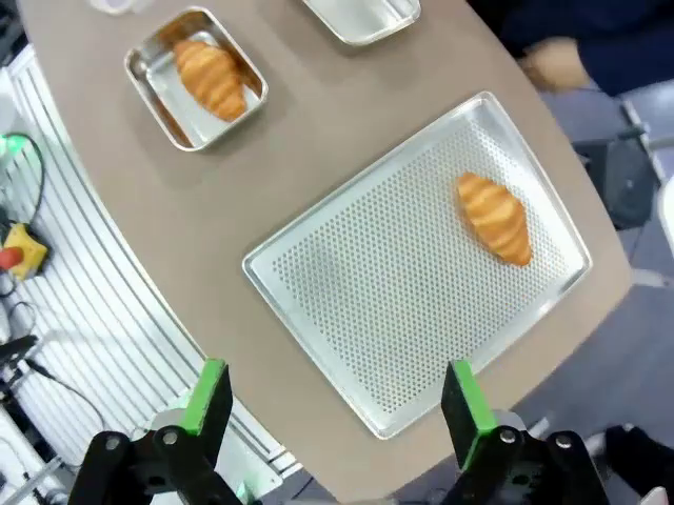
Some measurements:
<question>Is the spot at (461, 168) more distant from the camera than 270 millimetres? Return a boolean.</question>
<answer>True</answer>
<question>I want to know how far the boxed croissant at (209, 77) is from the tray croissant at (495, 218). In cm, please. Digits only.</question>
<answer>38.6</answer>
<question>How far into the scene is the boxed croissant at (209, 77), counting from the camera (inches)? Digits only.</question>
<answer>16.0</answer>
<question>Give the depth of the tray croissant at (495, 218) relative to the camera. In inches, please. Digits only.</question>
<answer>17.1</answer>
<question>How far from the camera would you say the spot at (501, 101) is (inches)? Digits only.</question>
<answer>18.7</answer>
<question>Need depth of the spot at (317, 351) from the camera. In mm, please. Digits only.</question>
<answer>474</answer>
